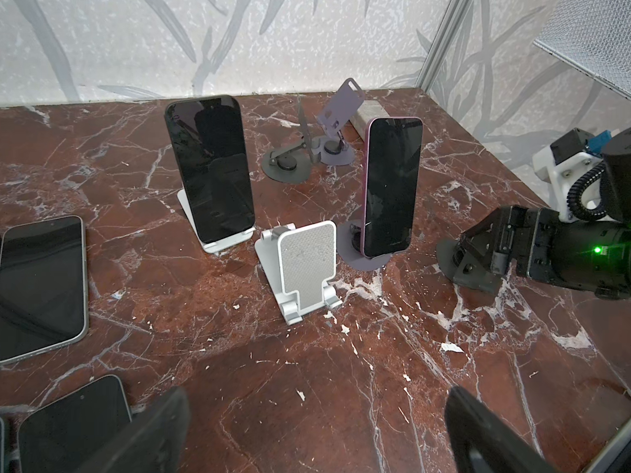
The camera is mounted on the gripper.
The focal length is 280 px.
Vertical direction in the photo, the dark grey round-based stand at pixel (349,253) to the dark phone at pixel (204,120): up.
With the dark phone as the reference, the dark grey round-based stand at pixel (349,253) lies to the right in the picture.
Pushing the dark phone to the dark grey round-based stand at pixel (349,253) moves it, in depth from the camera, farther
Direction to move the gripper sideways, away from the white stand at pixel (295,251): right.
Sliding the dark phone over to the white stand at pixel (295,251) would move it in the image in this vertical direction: down.
